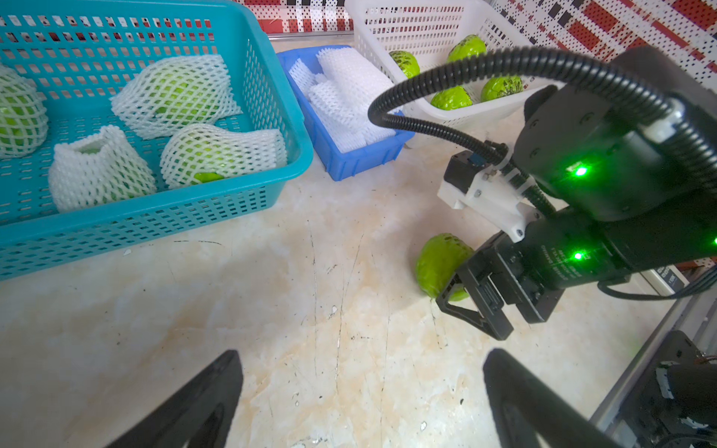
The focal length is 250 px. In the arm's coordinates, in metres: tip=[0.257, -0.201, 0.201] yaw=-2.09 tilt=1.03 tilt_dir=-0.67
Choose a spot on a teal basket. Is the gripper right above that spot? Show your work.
Teal basket: pixel (78, 45)
Going straight down, the gripper lands at: (319, 376)
Error right in the image: about -0.292 m
Error up in the image: about 0.291 m
Image right, in the arm's axes = (cos(yaw), sin(yaw)) = (cos(-2.09), sin(-2.09)) = (-0.496, -0.868)
Image up, in the arm's axes = (-sin(yaw), cos(yaw)) = (0.868, -0.496)
Move = error right * image right + error up * image up = -0.292 * (-0.496, -0.868) + 0.291 * (0.868, -0.496) = (0.397, 0.109) m
Goal = tip + move = (0.257, -0.201) + (0.397, 0.109) = (0.654, -0.092) m
Distance to move = sqrt(0.397^2 + 0.109^2) = 0.412 m
Lined up (within 0.02 m)? 0.412 >= 0.02, so no
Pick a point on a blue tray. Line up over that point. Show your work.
Blue tray: pixel (342, 164)
Going straight down, the gripper lands at: (319, 376)
Error right in the image: about 0.008 m
Error up in the image: about 0.224 m
Image right, in the arm's axes = (cos(yaw), sin(yaw)) = (cos(-2.09), sin(-2.09)) = (-0.496, -0.868)
Image up, in the arm's axes = (-sin(yaw), cos(yaw)) = (0.868, -0.496)
Move = error right * image right + error up * image up = 0.008 * (-0.496, -0.868) + 0.224 * (0.868, -0.496) = (0.190, -0.118) m
Goal = tip + move = (0.257, -0.201) + (0.190, -0.118) = (0.447, -0.319) m
Distance to move = sqrt(0.190^2 + (-0.118)^2) = 0.224 m
Lined up before moving (within 0.02 m)? 0.224 >= 0.02, so no
